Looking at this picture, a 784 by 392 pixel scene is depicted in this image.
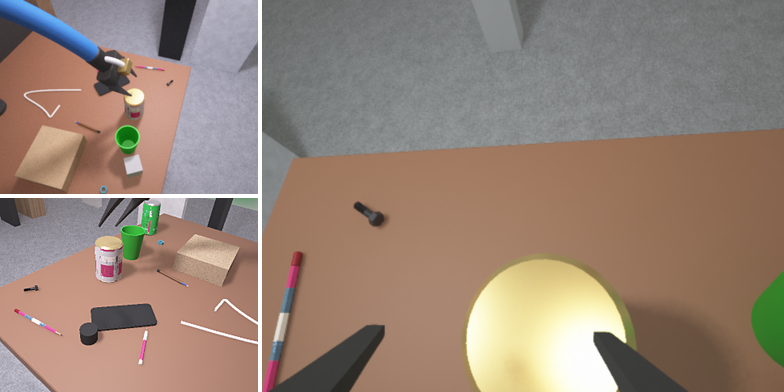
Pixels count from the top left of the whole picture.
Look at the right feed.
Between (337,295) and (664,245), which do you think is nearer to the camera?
(664,245)

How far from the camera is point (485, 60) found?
162.2cm

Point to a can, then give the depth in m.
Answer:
[541,328], 0.148 m

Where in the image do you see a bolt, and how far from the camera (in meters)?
(368, 212), 0.315 meters

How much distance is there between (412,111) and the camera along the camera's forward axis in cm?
158.4

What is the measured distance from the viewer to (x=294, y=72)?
1917 millimetres

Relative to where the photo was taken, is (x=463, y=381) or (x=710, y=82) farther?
(x=710, y=82)

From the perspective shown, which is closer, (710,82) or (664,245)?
(664,245)

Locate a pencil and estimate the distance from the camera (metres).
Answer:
(282,323), 0.288 metres

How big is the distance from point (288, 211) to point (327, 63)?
1914mm

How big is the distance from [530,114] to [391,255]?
3.946 feet

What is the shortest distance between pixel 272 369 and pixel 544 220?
253 millimetres

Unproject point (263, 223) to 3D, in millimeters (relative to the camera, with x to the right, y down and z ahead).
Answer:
(-1022, 109, 1312)

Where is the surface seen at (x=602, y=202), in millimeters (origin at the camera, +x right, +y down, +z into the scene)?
(63, 5, 285)

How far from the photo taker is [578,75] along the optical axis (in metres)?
1.470

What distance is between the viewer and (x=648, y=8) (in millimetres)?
1547

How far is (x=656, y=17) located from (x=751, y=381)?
1.606 m

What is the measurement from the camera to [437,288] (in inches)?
11.07

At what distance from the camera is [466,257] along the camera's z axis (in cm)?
28.8

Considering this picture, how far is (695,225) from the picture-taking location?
26.3 centimetres
